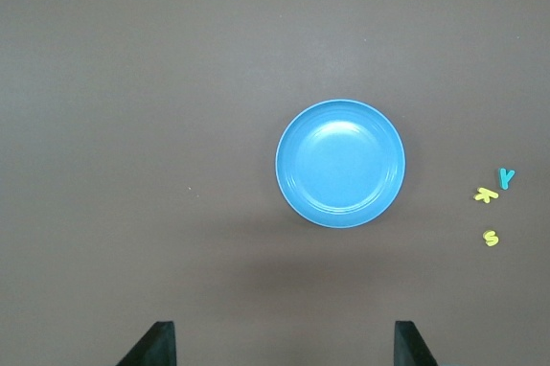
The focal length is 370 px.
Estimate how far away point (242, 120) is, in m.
0.582
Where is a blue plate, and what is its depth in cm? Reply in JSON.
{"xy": [339, 151], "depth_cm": 58.2}
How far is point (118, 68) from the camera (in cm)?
57.1
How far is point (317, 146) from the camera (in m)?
0.581
